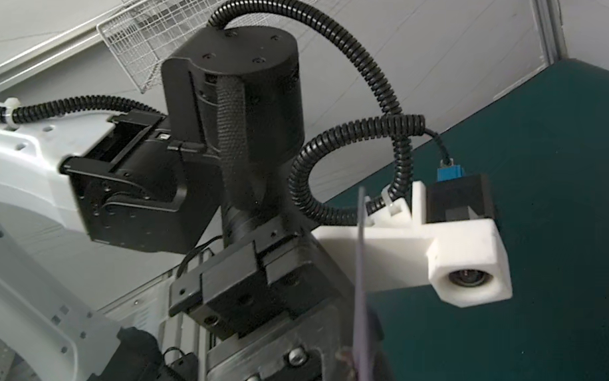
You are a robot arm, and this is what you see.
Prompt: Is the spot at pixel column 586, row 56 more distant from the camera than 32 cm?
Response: yes

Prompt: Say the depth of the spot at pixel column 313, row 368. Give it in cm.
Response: The depth is 19.1 cm.

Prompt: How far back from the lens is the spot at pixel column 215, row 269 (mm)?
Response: The depth is 195 mm.

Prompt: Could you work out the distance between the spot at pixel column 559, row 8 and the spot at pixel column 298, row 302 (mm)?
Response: Best guess: 758 mm.

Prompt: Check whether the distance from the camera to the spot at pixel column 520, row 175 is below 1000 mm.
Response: yes

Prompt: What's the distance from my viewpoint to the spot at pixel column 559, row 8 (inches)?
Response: Around 27.7 in.

